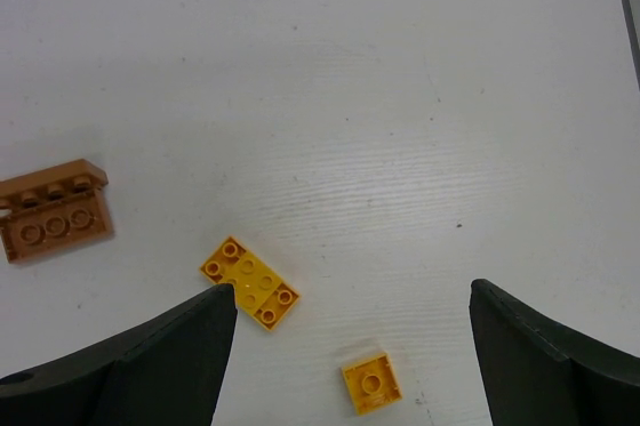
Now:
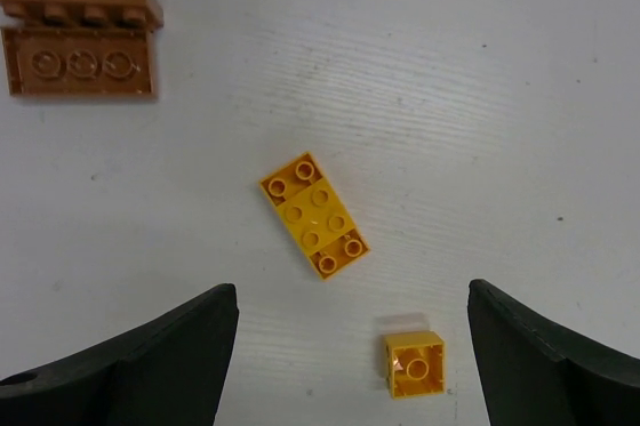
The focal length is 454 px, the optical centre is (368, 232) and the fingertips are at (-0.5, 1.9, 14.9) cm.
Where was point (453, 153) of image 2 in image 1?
[350, 203]
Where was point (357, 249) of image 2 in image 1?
[288, 297]
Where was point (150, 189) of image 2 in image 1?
[122, 302]
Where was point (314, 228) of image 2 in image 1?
[249, 291]
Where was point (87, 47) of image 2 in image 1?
[56, 214]
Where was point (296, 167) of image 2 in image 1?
[223, 249]
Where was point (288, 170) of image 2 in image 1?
[218, 253]
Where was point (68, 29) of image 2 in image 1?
[40, 205]
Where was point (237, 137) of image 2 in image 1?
[178, 243]
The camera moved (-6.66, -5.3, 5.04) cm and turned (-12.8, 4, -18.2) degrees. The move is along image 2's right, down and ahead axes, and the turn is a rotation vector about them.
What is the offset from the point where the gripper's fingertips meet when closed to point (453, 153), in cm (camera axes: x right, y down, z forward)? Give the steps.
In image 1: (350, 203)
Lens distortion: small
Corrected for the turn = (350, 203) rotated by (12.8, -4, 18.2) degrees = (344, 90)
Shift in x = 344 - 453 = -109 px
Pixels from centre = 344 - 368 = -24 px
Depth = (focal length * move right - pixels from centre * move ahead) / shift = (454 * (-6.66) - (-24) * 5.04) / (-109) = (-3023.64 - (-120.96)) / (-109) = -2902.68 / (-109) = 26.6 cm
Right of the camera = (x - centre x) * depth / focal length = (453 - 368) * 26.6 / 454 = 5.0 cm
Down from the camera = (y - centre y) * depth / focal length = (153 - 232) * 26.6 / 454 = -4.6 cm
Offset = (right, down, depth) - fingertips = (5.0, -4.6, 26.6) - (-0.5, 1.9, 14.9) = (5.5, -6.5, 11.7) cm
Would closing now pinch that exact spot? no
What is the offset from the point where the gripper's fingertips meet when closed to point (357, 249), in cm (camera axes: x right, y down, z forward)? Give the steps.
In image 1: (288, 297)
Lens distortion: small
Corrected for the turn = (288, 297) rotated by (12.8, -4, 18.2) degrees = (255, 163)
Shift in x = 255 - 357 = -102 px
Pixels from centre = 255 - 368 = -113 px
Depth = (focal length * move right - pixels from centre * move ahead) / shift = (454 * (-6.66) - (-113) * 5.04) / (-102) = (-3023.64 - (-569.52)) / (-102) = -2454.12 / (-102) = 24.1 cm
Right of the camera = (x - centre x) * depth / focal length = (357 - 368) * 24.1 / 454 = -0.6 cm
Down from the camera = (y - centre y) * depth / focal length = (249 - 232) * 24.1 / 454 = 0.9 cm
Offset = (right, down, depth) - fingertips = (-0.6, 0.9, 24.1) - (-0.5, 1.9, 14.9) = (-0.1, -1.0, 9.2) cm
Would closing now pinch that exact spot? no
